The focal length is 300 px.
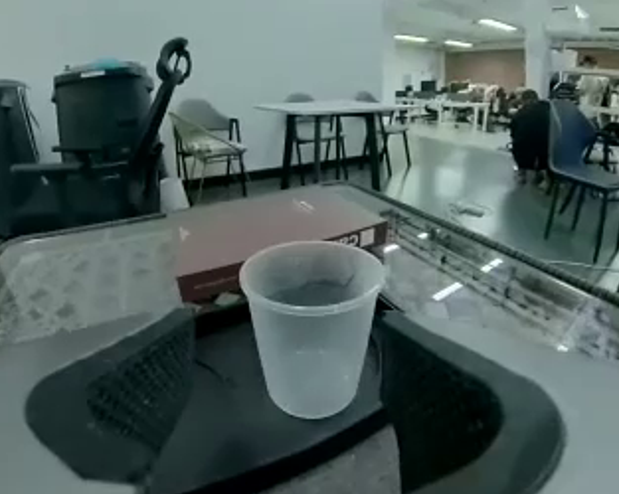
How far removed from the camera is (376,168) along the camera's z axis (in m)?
1.600

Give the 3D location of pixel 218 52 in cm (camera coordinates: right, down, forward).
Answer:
(-69.7, -148.4, 191.0)

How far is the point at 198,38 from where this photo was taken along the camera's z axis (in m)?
1.790

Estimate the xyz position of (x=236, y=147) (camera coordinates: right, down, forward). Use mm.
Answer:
(-425, -571, 1632)

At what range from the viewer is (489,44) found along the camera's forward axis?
16.792 feet

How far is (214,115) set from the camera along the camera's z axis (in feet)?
6.920

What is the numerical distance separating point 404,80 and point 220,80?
6.037m

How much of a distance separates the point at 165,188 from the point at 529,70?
3799 mm

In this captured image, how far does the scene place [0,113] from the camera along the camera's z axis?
1019mm

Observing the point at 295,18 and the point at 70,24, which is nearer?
the point at 70,24

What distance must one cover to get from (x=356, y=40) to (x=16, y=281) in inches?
122.58

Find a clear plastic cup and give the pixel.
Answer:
[311,327]

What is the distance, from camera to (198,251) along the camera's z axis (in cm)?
31.0

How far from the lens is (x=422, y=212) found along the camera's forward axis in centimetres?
45.7

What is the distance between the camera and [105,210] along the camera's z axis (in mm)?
964

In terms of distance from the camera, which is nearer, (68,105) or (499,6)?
(68,105)

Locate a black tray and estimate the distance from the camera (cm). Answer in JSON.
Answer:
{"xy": [238, 443], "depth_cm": 19.3}

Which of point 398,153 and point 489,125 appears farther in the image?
point 489,125

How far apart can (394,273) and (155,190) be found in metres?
1.122
